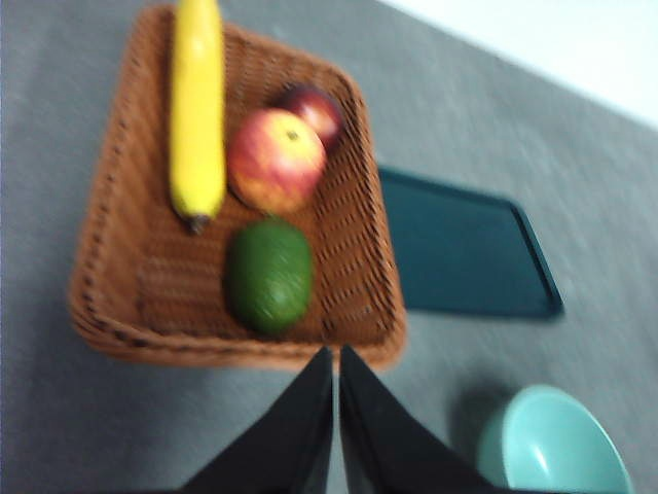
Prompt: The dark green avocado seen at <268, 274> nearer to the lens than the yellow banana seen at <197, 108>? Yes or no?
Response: yes

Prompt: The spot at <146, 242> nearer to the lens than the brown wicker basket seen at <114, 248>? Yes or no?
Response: no

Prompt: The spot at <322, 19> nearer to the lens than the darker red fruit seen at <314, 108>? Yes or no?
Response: no

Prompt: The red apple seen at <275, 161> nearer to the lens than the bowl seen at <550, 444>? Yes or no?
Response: yes

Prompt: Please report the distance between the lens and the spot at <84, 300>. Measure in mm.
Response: around 226 millimeters

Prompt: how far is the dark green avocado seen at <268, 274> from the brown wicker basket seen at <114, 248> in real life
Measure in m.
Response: around 0.086 meters

